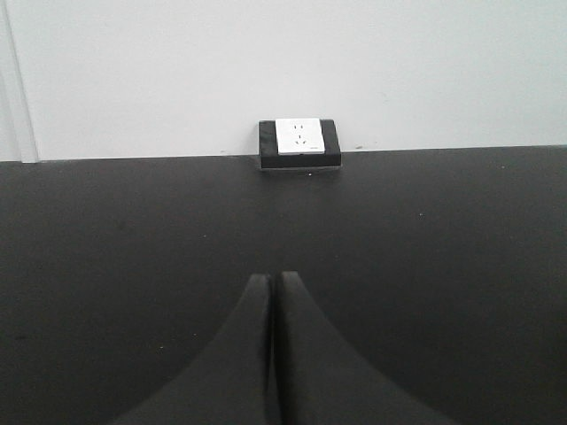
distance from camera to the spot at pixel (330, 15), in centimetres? 78.3
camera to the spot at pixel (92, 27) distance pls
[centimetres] 76.4
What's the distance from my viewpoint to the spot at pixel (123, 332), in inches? 15.3
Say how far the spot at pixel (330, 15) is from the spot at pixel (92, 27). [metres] 0.416
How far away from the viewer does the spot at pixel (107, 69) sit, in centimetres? 79.5
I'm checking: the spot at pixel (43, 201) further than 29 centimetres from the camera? yep
